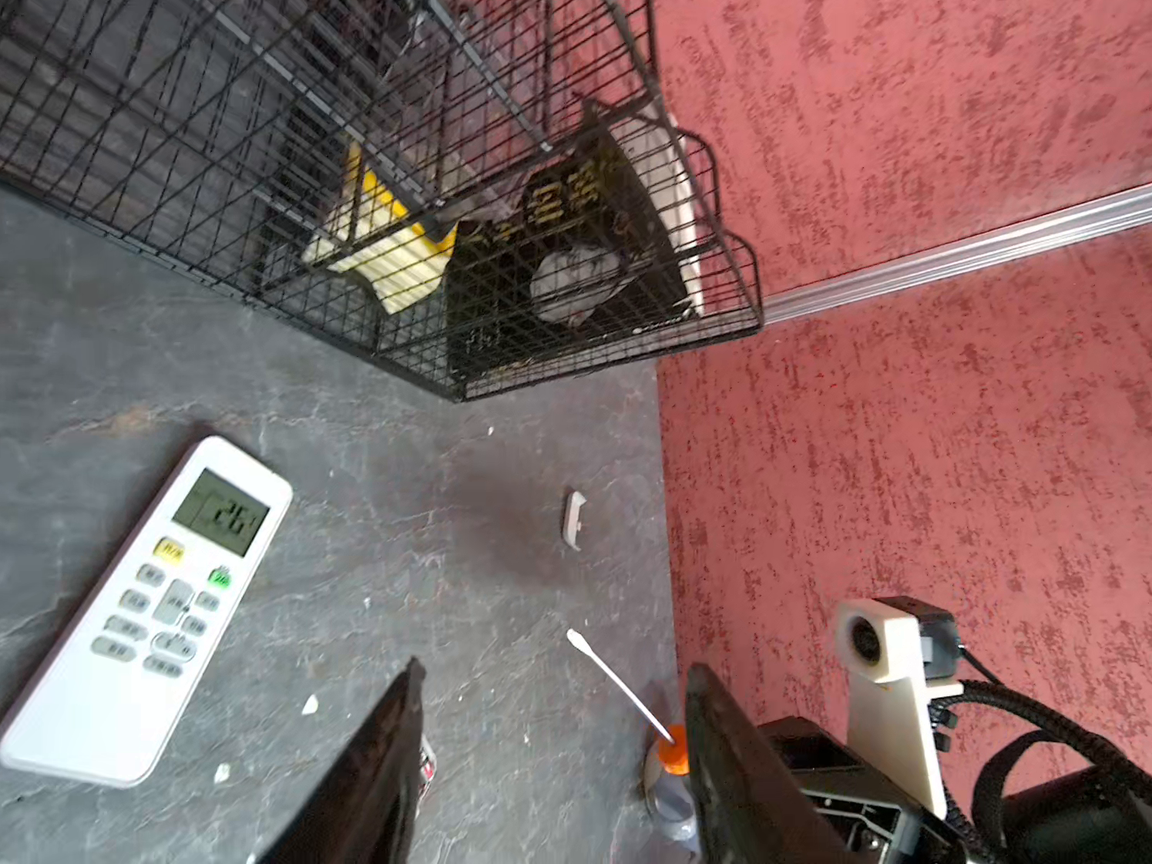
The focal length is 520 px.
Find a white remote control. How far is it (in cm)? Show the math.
Position in the image: (90, 724)
Edges: (95, 589), (207, 662)
Size in pixels = sqrt((207 - 95)**2 + (662 - 589)**2) = 134 px
Physical size ~ 5.5 cm
Depth = focal length * physical size / size in pixels = 520 * 5.5 / 134 = 21.3 cm
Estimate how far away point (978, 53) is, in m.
0.483
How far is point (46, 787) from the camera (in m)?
0.195
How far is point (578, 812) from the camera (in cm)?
48.3
